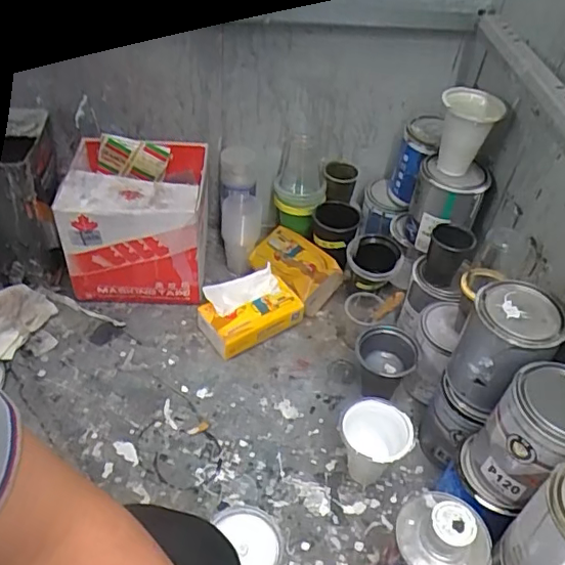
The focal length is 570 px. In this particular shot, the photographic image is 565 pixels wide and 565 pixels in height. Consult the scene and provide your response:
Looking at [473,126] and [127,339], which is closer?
[473,126]

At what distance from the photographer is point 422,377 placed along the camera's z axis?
86.9 cm

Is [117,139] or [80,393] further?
[117,139]

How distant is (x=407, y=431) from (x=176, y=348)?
41.8 cm

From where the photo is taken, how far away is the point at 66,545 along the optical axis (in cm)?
32.3

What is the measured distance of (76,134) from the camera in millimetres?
1048

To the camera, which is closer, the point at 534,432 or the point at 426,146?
the point at 534,432

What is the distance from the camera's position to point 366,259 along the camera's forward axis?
3.415 feet

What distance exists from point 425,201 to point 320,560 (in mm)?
568

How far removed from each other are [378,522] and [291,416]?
20.3 centimetres

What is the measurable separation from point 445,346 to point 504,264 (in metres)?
0.140

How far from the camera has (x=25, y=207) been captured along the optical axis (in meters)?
0.922

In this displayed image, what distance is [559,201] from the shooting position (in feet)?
2.428

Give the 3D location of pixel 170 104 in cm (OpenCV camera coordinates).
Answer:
(-20.2, -32.0, 103.2)

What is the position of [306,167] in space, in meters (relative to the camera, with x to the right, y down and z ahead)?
(0.045, -0.215, 1.068)

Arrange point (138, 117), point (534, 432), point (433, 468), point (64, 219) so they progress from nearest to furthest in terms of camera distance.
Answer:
point (534, 432) < point (433, 468) < point (64, 219) < point (138, 117)

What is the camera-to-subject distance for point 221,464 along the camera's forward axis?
2.688 feet

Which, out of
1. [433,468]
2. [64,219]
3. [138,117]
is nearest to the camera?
[433,468]

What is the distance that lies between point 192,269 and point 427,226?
0.398 meters

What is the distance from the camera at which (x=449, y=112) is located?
0.863m

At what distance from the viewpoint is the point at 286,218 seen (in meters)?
1.108

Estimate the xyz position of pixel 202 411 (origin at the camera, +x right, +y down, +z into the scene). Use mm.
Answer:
(-124, 199, 881)

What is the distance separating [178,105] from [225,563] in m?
0.807
